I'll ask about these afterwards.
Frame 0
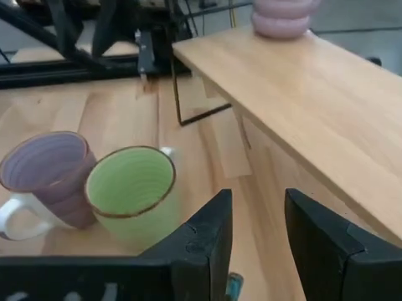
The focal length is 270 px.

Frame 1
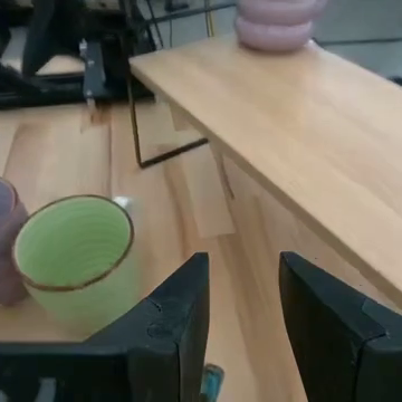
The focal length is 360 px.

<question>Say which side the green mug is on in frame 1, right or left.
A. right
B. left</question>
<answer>B. left</answer>
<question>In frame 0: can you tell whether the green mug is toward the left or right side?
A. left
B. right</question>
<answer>A. left</answer>
